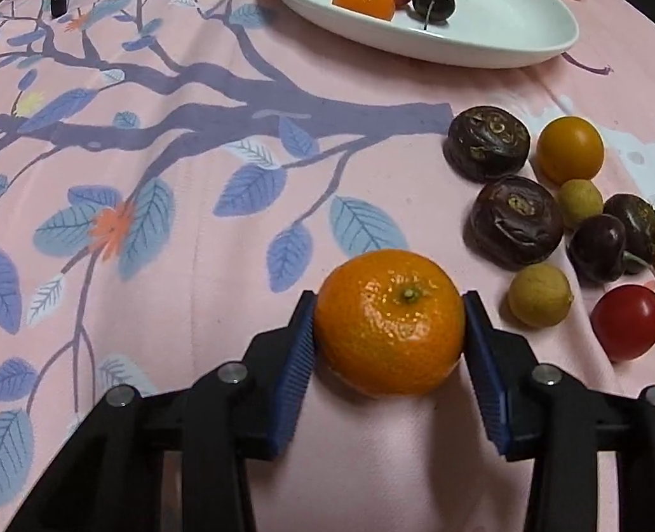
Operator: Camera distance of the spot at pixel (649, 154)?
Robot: Approximately 194 millimeters.
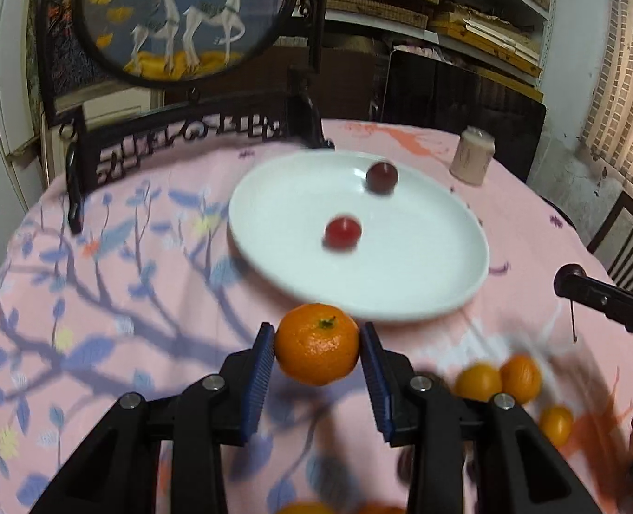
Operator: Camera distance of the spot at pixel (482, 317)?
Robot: Approximately 227 millimeters.
